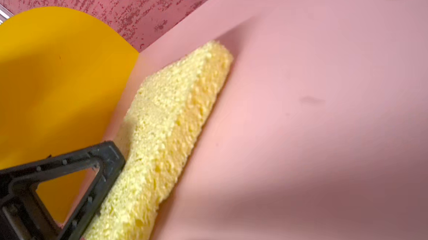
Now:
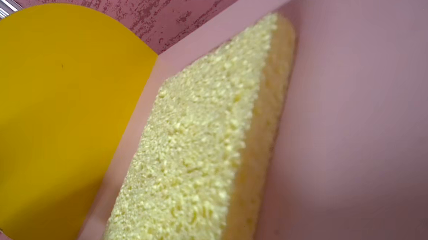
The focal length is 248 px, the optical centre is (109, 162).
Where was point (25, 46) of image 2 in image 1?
[29, 40]
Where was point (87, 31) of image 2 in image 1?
[80, 31]
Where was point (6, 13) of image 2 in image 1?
out of view
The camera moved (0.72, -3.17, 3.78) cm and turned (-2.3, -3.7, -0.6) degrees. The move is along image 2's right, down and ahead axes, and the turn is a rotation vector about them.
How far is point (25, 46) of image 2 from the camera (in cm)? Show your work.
Match in image 1: (29, 40)
Lens distortion: small, but non-square pixels can throw off triangulation
Estimated depth: about 19.3 cm
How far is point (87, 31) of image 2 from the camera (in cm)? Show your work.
Match in image 1: (80, 31)
Lens distortion: small, but non-square pixels can throw off triangulation
Estimated depth: about 21.5 cm
